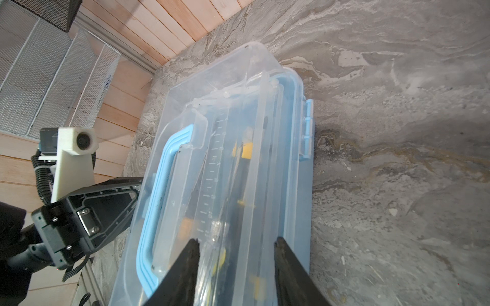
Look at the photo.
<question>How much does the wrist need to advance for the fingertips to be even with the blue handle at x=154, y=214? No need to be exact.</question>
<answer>It's 3in.</answer>
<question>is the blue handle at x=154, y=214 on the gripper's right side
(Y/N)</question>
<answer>N</answer>
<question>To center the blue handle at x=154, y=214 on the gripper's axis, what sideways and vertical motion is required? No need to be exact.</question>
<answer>Move the gripper 3in to the left and 2in down.</answer>
